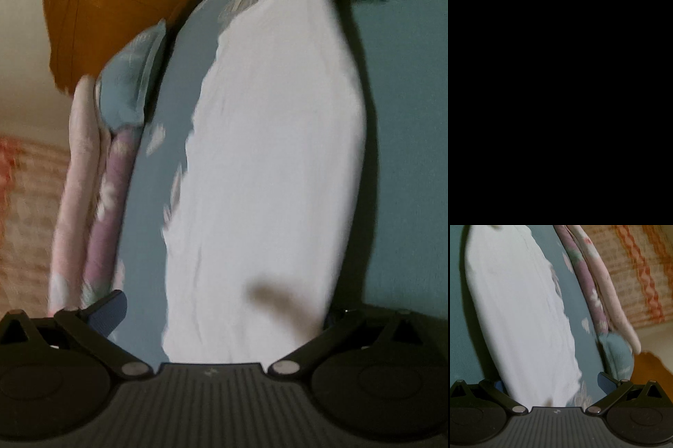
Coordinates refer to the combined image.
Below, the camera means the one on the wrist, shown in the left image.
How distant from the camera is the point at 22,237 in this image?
67.89 inches

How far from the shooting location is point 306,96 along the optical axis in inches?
6.12

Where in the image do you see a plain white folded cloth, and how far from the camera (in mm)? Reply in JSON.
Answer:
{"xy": [268, 192], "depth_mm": 176}

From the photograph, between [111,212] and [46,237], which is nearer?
[111,212]

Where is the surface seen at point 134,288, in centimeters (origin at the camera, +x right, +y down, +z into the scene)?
(-17.2, 12.3, 45.6)

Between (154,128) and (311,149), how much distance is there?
539mm

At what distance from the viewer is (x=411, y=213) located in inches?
3.48

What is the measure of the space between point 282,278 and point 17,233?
2.424 m

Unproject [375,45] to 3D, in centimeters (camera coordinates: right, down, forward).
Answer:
(9.6, -11.1, 10.7)

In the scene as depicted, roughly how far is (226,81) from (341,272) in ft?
0.849

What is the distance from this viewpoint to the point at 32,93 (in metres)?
1.352

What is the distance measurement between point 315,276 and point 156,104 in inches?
27.00

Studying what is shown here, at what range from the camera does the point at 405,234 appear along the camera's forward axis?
0.090 meters

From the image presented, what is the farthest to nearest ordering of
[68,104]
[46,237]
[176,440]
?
[46,237] → [68,104] → [176,440]

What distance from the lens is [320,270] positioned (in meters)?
0.126

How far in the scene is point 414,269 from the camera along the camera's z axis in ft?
0.271

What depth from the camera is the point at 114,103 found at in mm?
655

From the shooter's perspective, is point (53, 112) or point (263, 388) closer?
point (263, 388)
